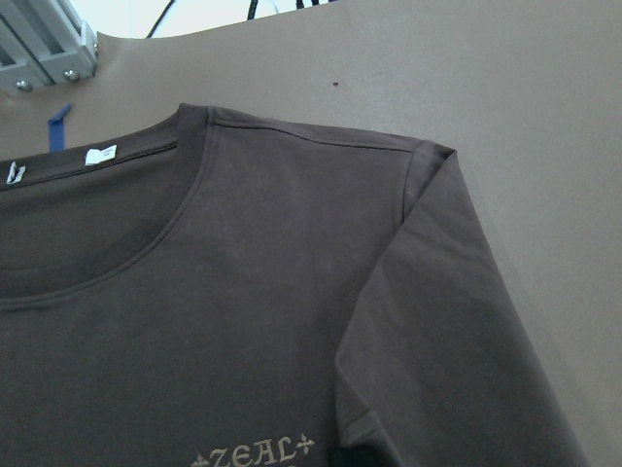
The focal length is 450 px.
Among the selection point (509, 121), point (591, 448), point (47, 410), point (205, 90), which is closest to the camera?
point (591, 448)

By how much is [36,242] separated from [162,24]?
1.099 feet

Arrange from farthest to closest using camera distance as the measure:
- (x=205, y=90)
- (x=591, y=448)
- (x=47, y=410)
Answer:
(x=205, y=90) > (x=47, y=410) > (x=591, y=448)

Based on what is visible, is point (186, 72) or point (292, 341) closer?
point (292, 341)

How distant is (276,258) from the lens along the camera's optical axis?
0.245 metres

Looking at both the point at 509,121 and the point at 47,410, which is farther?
the point at 509,121

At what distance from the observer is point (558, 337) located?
0.707ft

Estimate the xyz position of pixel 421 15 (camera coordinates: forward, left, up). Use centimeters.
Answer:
(31.9, -7.7, 15.4)

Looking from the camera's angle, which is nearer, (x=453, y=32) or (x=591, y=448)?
(x=591, y=448)

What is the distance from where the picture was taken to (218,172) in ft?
0.895

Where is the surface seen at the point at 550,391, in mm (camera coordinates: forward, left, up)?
(205, -109, -73)

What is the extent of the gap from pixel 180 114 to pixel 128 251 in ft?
0.325

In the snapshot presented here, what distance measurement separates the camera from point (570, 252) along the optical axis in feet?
0.767

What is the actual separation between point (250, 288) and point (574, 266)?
0.168 metres

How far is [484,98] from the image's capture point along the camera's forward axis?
0.926 feet

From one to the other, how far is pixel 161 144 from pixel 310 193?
0.103 meters

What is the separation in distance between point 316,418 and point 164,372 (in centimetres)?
7.8

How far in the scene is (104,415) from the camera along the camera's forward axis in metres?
0.215

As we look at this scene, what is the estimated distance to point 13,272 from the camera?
0.825ft

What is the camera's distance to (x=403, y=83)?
0.293m

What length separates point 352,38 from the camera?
314 millimetres

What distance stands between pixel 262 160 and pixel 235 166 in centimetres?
1.7

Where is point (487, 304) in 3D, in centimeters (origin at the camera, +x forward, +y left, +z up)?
(22.5, -8.8, -3.6)
